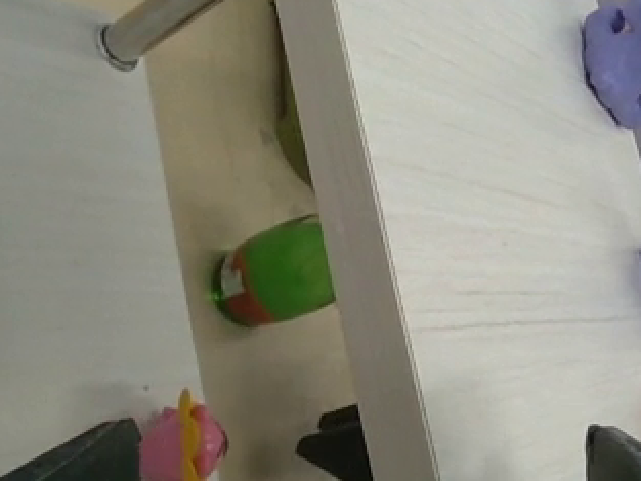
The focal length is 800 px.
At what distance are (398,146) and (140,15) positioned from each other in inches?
13.98

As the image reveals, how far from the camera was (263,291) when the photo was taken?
57.0cm

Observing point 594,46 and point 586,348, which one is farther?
point 594,46

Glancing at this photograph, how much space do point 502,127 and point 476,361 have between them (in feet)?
0.253

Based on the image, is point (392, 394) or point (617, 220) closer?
point (392, 394)

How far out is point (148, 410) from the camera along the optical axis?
44.7cm

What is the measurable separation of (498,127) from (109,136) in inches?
12.71

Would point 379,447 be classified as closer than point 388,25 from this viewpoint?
Yes

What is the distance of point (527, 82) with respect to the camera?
9.65 inches

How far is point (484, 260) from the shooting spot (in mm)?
188

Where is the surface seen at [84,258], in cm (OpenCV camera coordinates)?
(-12.7, 1.1, 44.9)

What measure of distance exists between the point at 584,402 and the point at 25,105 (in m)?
0.353

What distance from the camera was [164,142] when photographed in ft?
2.008

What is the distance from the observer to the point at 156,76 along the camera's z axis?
0.626 m

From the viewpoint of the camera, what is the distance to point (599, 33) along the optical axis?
0.978ft

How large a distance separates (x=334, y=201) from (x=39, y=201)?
0.313m

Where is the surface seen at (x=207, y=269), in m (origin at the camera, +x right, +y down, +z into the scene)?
(-0.083, 0.022, 0.605)

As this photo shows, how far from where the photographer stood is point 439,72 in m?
0.200

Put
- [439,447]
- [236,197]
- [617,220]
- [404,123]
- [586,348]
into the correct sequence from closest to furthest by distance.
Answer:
[439,447]
[404,123]
[586,348]
[617,220]
[236,197]

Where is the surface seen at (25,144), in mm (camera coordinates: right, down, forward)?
(-155, -50, 445)

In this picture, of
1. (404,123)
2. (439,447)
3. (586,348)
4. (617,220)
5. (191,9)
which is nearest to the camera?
(439,447)

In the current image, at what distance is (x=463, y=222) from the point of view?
0.612 feet

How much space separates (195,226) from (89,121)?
0.481ft
